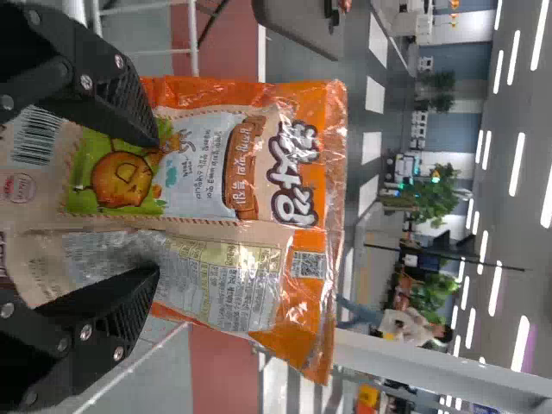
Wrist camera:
[request] The surface at (392, 181): less than 3000 millimeters from camera? Reply YES or NO.
[reply] NO.
[request] Which of the surface at (122, 118) and the golden-brown cartoon potato @ (122, 178) is at the greater distance from the camera?
[reply] The golden-brown cartoon potato @ (122, 178).
[request] what is distance between the golden-brown cartoon potato @ (122, 178) and the surface at (164, 171)
Answer in millimeters. Roughly is fine.
[reply] 23 millimeters.
[request] farther from camera: the surface at (15, 46) than the surface at (164, 171)? Reply YES or NO.
[reply] NO.
[request] how far away is the surface at (15, 46) from the surface at (105, 241)
Answer in millimeters. Roughly is fine.
[reply] 93 millimeters.
[request] How far off is the surface at (245, 271) from whoever took this picture? Answer in millimeters. Roughly is fine.
[reply] 153 millimeters.
[request] Depth estimate for the surface at (105, 241), please. Answer in millimeters. Roughly is fine.
[reply] 167 millimeters.
